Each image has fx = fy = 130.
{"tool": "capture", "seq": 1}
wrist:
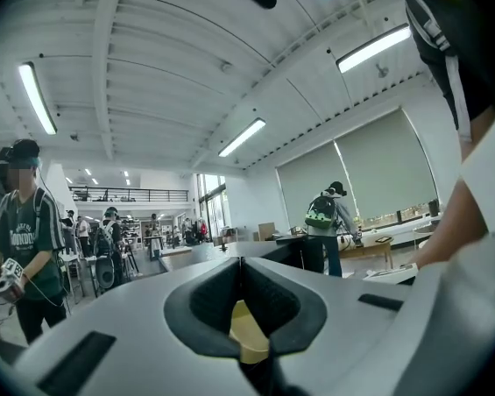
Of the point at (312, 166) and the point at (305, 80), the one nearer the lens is the point at (305, 80).
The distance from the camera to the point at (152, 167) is 2.80 m.
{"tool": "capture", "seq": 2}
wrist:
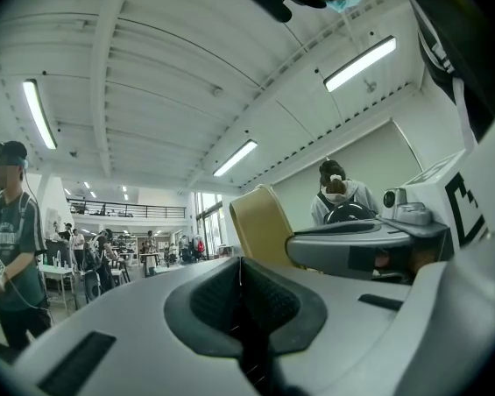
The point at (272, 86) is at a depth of 1.48 m.
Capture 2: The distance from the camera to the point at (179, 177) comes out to 3.35 m.
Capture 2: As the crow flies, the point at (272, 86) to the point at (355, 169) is 2.60 m.
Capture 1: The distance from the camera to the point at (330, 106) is 2.18 m.
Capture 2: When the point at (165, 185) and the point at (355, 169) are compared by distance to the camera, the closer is the point at (355, 169).
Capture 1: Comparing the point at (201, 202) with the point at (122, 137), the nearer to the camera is the point at (122, 137).
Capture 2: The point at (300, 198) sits 3.52 m from the camera.
